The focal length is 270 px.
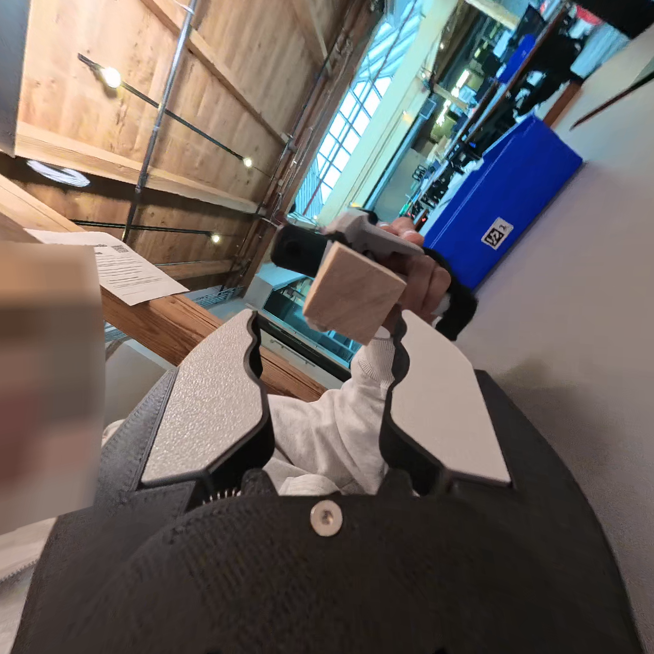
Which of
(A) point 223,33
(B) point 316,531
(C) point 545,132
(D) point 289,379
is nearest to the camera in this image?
(B) point 316,531

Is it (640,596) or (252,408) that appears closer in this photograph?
(252,408)

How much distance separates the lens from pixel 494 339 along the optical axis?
32.7cm

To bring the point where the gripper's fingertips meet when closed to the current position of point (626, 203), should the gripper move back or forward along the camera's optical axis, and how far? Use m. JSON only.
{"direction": "forward", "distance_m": 0.118}

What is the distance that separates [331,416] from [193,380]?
1.030 feet

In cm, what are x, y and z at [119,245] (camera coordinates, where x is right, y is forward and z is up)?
(-84.2, 111.4, 33.1)

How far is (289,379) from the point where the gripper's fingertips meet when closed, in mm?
882

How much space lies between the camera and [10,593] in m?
0.201

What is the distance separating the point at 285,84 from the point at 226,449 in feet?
17.694

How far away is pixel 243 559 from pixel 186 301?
115.2cm

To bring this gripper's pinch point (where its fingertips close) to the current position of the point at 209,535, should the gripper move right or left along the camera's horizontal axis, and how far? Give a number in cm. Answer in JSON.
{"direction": "left", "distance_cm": 2.1}

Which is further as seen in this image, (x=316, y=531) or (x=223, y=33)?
(x=223, y=33)

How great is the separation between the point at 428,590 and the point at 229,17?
4246 millimetres

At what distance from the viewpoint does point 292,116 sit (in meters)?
4.632

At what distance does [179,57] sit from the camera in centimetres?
219.0

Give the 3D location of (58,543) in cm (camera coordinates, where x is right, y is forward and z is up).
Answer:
(-4.9, 5.0, -3.9)

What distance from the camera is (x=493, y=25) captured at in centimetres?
489.6

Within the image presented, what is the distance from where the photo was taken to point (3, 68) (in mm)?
1007

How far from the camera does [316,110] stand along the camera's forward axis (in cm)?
471.1

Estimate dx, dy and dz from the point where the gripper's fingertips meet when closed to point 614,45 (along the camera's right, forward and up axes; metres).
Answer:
(3.057, 2.772, 2.989)

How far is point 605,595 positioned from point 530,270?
1.264 feet

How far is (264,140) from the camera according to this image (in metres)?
4.394

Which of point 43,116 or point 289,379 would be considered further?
point 43,116

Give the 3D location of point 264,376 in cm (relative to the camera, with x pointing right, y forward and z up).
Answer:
(-21.4, 94.3, -16.9)

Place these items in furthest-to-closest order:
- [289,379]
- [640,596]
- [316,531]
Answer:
[289,379] > [640,596] > [316,531]

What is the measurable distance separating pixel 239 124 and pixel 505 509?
4.753 m

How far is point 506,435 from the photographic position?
2.72 inches
